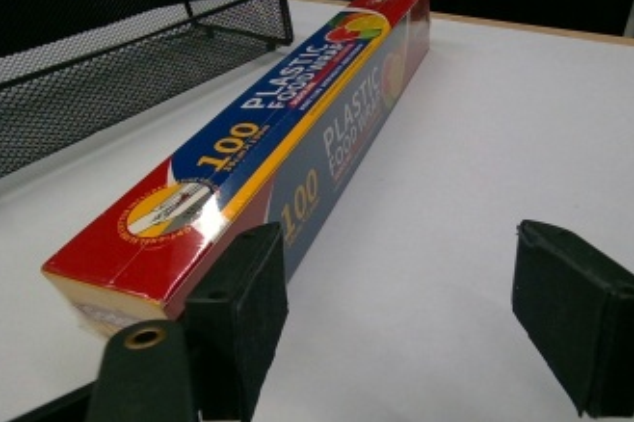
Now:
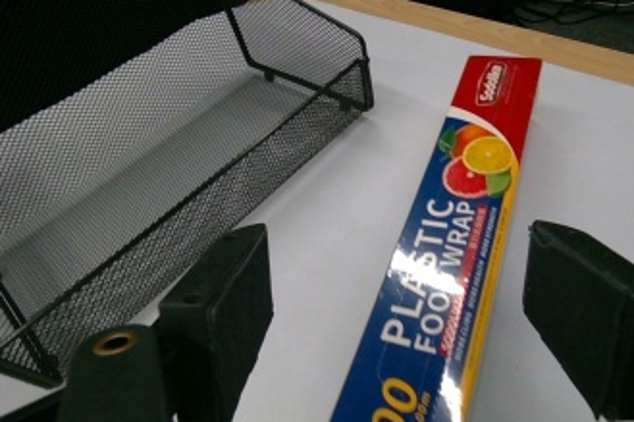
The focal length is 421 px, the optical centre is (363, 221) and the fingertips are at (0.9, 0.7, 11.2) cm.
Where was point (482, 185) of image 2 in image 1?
[356, 36]
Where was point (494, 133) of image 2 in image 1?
[376, 15]
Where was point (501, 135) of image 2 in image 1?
[382, 15]
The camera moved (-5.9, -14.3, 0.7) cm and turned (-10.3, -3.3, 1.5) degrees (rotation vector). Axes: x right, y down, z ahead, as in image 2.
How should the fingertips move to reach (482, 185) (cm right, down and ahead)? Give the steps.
Match in image 1: (356, 36)
Lens distortion: small
Corrected for the turn = (356, 36) rotated by (10.3, 3.3, -1.5) degrees = (374, -63)
Disparity in y = -63 - 185 = -248 px
Pixels from centre = -63 - 221 = -284 px
Depth = (focal length * move down - pixels from centre * move ahead) / disparity = (421 * (-14.3) - (-284) * 0.7) / (-248) = (-6020.3 - (-198.8)) / (-248) = -5821.5 / (-248) = 23.5 cm
Right of the camera = (x - centre x) * depth / focal length = (482 - 363) * 23.5 / 421 = 6.6 cm
Down from the camera = (y - centre y) * depth / focal length = (185 - 221) * 23.5 / 421 = -2.0 cm
Offset = (right, down, depth) - fingertips = (6.6, -2.0, 23.5) - (0.9, 0.7, 11.2) = (5.7, -2.7, 12.3) cm
Is that point where the fingertips would close? no
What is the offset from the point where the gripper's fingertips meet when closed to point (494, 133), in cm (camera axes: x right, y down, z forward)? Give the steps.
Match in image 1: (376, 15)
Lens distortion: small
Corrected for the turn = (376, 15) rotated by (10.3, 3.3, -1.5) degrees = (396, -91)
Disparity in y = -91 - 133 = -224 px
Pixels from centre = -91 - 221 = -312 px
Depth = (focal length * move down - pixels from centre * move ahead) / disparity = (421 * (-14.3) - (-312) * 0.7) / (-224) = (-6020.3 - (-218.4)) / (-224) = -5801.9 / (-224) = 25.9 cm
Right of the camera = (x - centre x) * depth / focal length = (494 - 363) * 25.9 / 421 = 8.1 cm
Down from the camera = (y - centre y) * depth / focal length = (133 - 221) * 25.9 / 421 = -5.4 cm
Offset = (right, down, depth) - fingertips = (8.1, -5.4, 25.9) - (0.9, 0.7, 11.2) = (7.2, -6.1, 14.7) cm
Is that point where the fingertips would close? no
